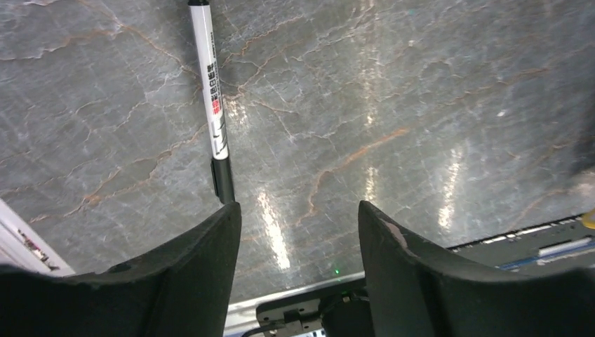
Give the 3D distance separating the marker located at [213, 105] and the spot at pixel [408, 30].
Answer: About 12.9 cm
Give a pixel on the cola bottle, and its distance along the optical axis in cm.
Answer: I can't find the cola bottle in this picture.
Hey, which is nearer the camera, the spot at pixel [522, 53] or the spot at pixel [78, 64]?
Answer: The spot at pixel [78, 64]
